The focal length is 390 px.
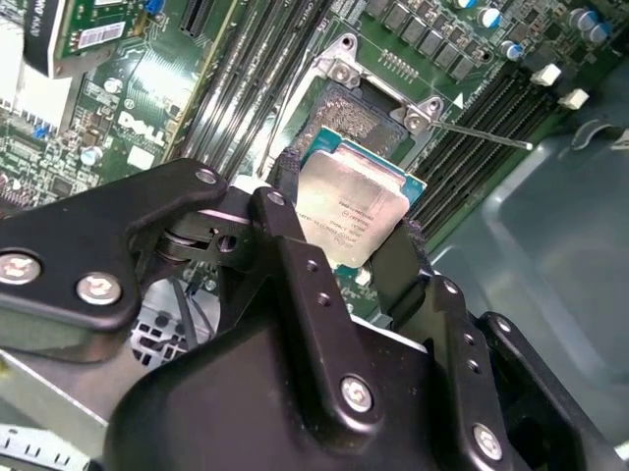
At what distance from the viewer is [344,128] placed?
211 mm

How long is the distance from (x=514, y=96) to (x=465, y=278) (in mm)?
100

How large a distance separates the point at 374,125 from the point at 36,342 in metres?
0.186

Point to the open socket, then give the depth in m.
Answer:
(345,109), 0.206 m

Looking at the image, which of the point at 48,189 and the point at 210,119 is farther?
the point at 48,189

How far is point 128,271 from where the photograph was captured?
67mm

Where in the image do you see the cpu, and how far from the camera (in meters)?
[356, 209], 0.144 meters

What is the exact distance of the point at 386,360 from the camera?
0.083 metres

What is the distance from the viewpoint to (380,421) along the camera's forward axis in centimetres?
6.1

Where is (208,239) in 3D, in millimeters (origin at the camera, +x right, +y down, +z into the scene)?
(-27, 2, 103)

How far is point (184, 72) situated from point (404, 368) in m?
0.183

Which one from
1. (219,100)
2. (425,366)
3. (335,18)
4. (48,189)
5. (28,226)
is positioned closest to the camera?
(28,226)

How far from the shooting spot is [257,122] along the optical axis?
0.693 feet

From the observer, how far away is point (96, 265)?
0.212 feet

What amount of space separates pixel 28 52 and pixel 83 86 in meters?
0.077

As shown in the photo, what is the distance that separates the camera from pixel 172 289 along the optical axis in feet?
0.986

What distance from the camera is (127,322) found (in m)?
0.061

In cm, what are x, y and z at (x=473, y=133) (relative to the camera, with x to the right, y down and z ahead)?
(8.6, -5.3, 20.8)

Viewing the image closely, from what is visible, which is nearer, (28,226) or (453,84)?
(28,226)
